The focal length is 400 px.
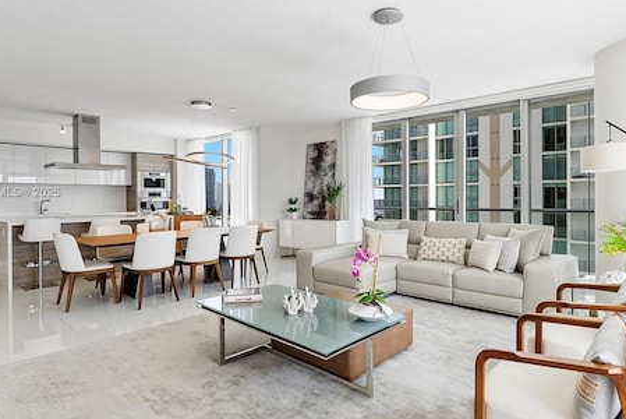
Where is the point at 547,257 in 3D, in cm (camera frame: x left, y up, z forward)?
(-251, -51, 422)

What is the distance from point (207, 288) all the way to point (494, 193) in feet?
14.1

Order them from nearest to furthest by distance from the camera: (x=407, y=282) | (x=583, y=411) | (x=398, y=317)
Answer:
(x=583, y=411) → (x=398, y=317) → (x=407, y=282)

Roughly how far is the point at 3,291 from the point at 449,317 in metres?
5.55

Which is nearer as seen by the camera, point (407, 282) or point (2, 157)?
point (407, 282)

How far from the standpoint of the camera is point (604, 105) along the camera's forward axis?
3.60m

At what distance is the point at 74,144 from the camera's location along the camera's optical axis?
6.63 metres

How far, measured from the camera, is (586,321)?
2094 millimetres

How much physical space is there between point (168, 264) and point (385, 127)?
4321 mm

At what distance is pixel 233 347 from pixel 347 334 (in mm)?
1244

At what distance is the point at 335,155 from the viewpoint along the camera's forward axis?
24.8ft

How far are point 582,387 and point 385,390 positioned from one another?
1287mm

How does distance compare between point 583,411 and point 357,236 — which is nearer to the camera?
point 583,411

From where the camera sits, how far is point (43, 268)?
18.4 feet

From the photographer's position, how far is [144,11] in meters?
2.88

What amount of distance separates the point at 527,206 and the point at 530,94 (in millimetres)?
1501

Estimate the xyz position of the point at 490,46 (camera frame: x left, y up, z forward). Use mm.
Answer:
(-1624, 1488, 3555)

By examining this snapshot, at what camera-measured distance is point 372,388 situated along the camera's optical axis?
8.02 ft

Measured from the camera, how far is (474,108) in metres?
5.85

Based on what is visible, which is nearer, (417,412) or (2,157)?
(417,412)

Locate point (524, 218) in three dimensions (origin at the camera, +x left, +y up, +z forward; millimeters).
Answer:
(-2933, -121, 5441)

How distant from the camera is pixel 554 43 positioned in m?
3.47

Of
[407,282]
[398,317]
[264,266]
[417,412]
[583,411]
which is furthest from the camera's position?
[264,266]
